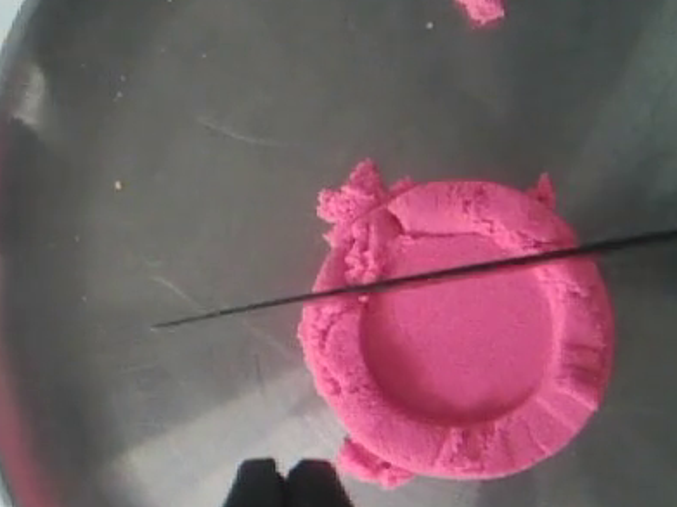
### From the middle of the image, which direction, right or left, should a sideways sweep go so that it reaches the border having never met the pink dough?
Left

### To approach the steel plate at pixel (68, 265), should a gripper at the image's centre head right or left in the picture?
Left

